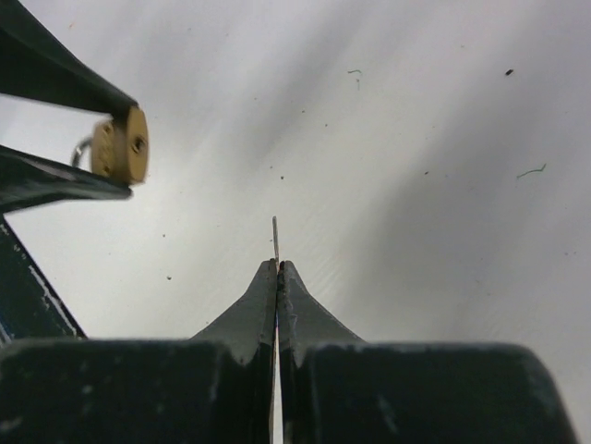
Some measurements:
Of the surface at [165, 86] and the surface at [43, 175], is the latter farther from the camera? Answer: no
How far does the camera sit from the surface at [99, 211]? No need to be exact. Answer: About 361 mm.
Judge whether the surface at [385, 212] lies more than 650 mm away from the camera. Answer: no
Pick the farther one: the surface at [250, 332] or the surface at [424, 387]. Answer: I think the surface at [250, 332].
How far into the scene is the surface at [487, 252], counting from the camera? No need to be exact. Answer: Around 241 mm.
